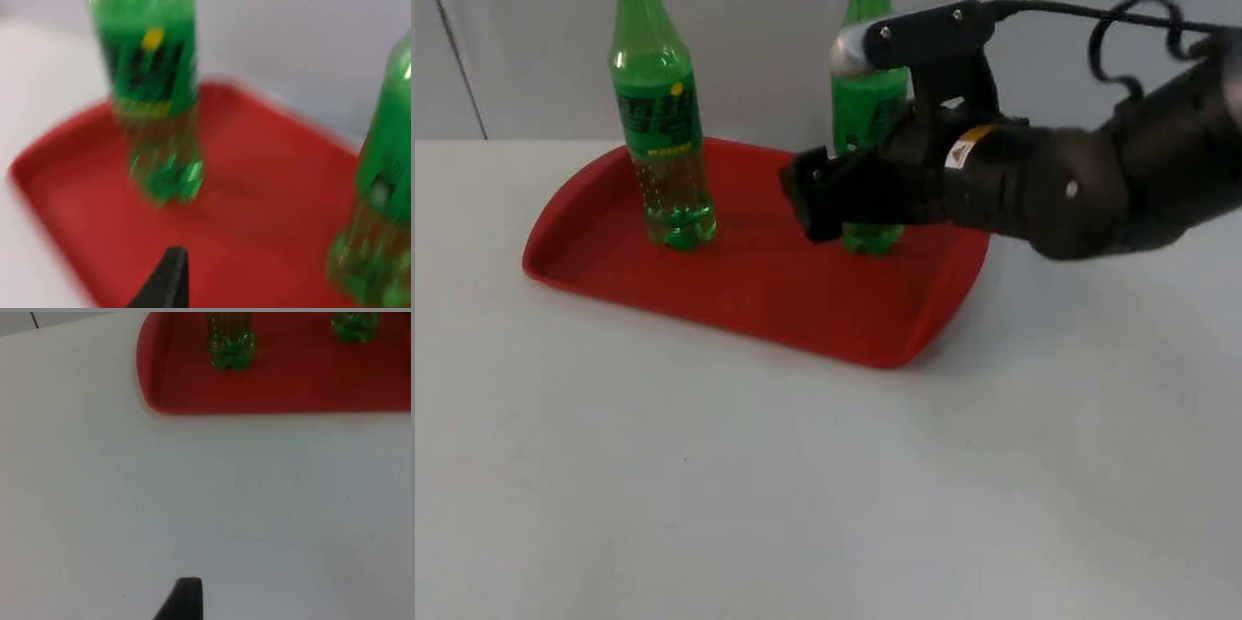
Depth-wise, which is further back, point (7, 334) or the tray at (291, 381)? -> point (7, 334)
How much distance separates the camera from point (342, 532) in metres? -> 0.452 meters
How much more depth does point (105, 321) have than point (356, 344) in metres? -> 0.098 meters
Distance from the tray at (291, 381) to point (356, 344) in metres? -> 0.107 meters
